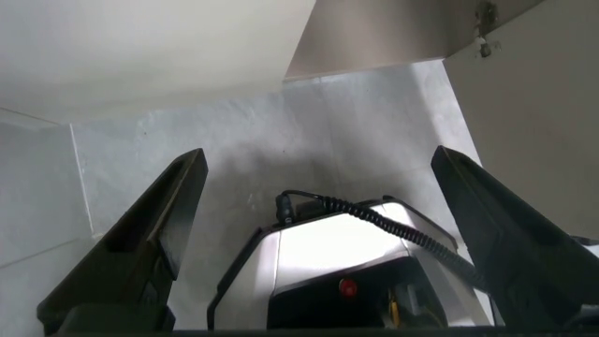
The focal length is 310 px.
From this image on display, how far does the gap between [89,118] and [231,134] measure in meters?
0.27

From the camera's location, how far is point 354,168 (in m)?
0.75

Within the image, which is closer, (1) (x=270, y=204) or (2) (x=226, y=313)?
(2) (x=226, y=313)

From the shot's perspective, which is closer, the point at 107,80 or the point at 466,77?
the point at 107,80

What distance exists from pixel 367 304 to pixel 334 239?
0.419 ft

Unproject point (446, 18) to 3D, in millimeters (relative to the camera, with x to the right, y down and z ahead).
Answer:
(301, -315, 614)

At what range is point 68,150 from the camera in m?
0.61

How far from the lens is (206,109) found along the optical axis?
0.68 meters

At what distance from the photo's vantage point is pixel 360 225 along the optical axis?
488 mm

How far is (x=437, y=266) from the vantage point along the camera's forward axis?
0.51 metres

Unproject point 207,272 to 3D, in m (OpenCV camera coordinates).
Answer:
(-0.207, 0.227, 0.683)

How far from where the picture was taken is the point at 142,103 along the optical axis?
501mm

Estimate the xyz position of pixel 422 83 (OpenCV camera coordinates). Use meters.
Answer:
(0.320, -0.230, 0.785)

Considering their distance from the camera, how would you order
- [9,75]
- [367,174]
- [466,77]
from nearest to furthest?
1. [9,75]
2. [466,77]
3. [367,174]

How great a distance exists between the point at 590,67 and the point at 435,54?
0.26m

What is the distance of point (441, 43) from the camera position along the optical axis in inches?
24.58

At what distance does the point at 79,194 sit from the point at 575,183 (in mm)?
912

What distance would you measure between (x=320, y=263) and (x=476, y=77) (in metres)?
0.46

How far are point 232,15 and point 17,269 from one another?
0.46 metres

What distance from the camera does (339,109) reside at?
743 mm

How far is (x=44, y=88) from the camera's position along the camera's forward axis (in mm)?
360

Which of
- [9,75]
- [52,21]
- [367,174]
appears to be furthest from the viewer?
[367,174]
